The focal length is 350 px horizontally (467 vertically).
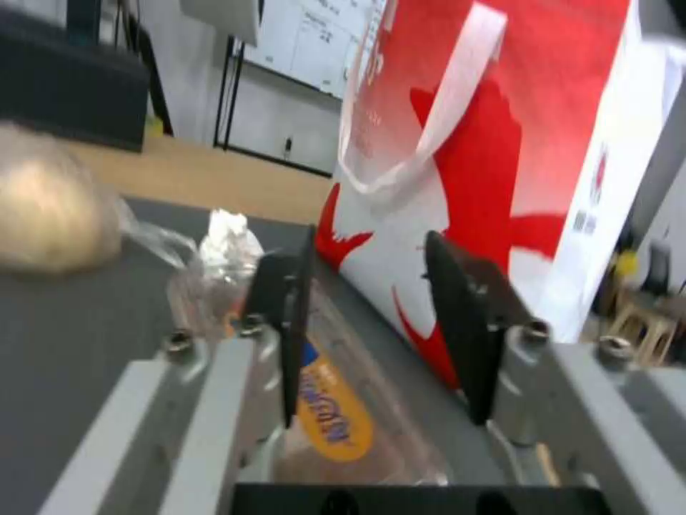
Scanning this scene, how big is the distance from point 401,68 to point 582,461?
0.281m

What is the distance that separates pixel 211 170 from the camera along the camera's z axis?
0.559 metres

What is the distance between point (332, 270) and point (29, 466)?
1.035 feet

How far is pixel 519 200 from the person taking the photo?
25.5cm

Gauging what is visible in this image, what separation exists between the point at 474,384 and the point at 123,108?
529mm

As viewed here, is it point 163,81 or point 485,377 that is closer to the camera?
point 485,377

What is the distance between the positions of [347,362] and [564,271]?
0.182 meters

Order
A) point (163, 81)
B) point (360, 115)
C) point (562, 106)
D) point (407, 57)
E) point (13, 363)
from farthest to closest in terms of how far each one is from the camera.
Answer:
point (163, 81)
point (360, 115)
point (407, 57)
point (562, 106)
point (13, 363)

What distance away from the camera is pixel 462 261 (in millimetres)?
104

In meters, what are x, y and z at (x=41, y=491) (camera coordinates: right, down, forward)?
(-0.134, 0.078, 0.151)

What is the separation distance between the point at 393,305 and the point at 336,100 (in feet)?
9.619

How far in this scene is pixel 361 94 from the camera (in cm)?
34.2

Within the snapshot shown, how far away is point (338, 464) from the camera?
21.3cm

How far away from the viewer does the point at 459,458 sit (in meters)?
0.259

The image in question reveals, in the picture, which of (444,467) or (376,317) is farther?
(376,317)

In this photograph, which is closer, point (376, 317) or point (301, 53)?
point (376, 317)

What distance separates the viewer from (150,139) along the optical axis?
1.850 feet

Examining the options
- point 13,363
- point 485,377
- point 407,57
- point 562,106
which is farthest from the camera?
point 407,57

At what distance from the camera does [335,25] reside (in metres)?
2.769

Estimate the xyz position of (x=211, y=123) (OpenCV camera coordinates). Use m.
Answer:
(-1.038, -0.799, 2.738)

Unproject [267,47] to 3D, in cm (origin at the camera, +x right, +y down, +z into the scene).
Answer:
(-55.9, -117.4, 256.9)

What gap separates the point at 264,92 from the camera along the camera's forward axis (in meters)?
2.864
